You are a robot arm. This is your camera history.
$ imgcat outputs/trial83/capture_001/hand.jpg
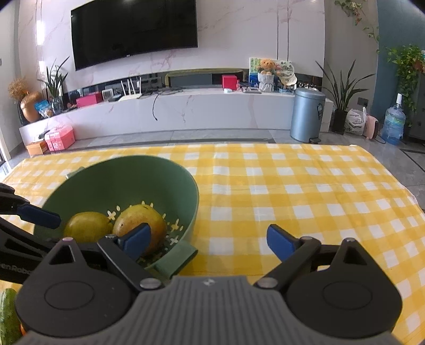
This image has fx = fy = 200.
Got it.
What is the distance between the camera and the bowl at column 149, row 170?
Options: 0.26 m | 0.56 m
0.26 m
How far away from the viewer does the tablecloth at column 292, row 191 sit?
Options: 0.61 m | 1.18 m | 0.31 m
0.31 m
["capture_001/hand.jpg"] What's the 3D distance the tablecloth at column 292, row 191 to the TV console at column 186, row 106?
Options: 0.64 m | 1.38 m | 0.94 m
1.38 m
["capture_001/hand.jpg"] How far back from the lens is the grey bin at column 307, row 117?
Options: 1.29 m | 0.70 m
1.29 m
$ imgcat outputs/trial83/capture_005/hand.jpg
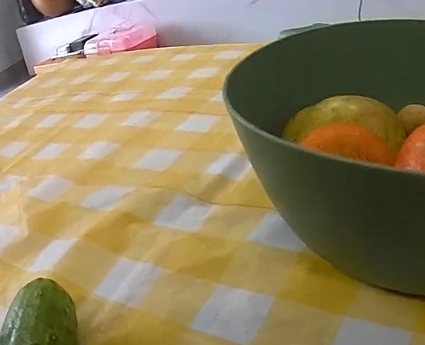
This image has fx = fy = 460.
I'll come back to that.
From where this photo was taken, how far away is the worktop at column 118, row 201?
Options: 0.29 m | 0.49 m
0.29 m
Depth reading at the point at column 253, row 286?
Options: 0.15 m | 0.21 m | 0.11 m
0.21 m
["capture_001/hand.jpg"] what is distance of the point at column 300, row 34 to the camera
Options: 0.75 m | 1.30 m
1.30 m
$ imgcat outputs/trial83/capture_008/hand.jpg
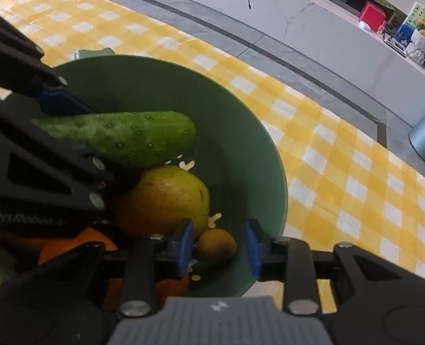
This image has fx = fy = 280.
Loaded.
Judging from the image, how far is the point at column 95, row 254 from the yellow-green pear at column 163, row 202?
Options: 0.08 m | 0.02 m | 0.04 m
0.08 m
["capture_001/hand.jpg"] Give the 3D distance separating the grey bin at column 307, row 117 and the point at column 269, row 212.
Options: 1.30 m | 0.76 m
1.30 m
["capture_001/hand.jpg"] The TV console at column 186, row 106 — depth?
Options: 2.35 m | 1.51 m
1.51 m
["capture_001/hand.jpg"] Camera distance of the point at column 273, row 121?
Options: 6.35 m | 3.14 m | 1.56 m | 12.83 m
1.56 m
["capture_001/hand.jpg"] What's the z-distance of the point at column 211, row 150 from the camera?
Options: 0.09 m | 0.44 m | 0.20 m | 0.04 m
0.44 m
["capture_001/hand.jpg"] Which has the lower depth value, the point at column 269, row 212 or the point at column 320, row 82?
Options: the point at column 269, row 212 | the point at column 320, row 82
the point at column 269, row 212
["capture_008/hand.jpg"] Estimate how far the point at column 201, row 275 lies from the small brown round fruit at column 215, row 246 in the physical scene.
0.03 m
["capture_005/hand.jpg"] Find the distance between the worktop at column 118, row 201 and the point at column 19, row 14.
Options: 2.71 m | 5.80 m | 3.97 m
2.71 m
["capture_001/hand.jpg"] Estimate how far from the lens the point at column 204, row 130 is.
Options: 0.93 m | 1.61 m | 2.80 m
1.61 m
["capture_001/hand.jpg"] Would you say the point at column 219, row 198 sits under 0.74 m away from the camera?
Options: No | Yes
Yes
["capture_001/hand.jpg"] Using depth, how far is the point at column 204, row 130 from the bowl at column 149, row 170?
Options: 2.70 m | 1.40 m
1.40 m
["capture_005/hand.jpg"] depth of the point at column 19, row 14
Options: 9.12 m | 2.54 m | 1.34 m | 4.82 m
2.54 m
